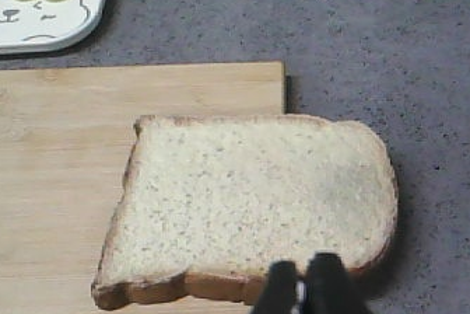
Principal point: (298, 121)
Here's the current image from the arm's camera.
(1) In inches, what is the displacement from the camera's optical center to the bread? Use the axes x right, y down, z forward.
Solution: -1.4, 1.4, 13.3
